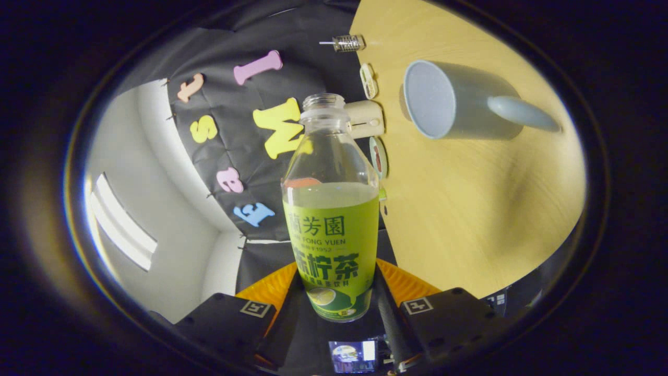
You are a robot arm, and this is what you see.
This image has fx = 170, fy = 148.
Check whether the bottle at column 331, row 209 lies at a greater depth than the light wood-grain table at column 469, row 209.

no

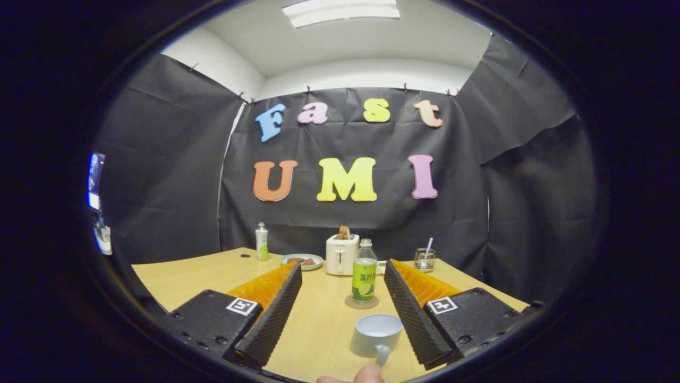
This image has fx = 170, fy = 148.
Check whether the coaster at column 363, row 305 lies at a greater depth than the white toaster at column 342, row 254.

no

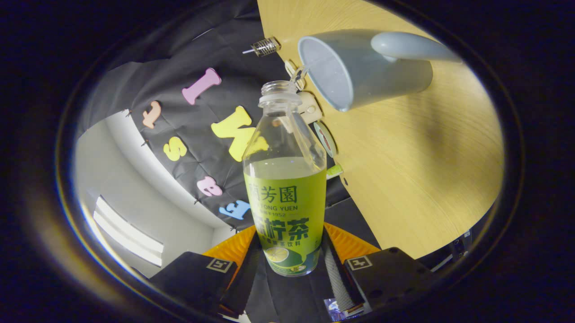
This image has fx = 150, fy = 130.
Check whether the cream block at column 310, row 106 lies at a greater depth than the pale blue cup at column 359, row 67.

yes

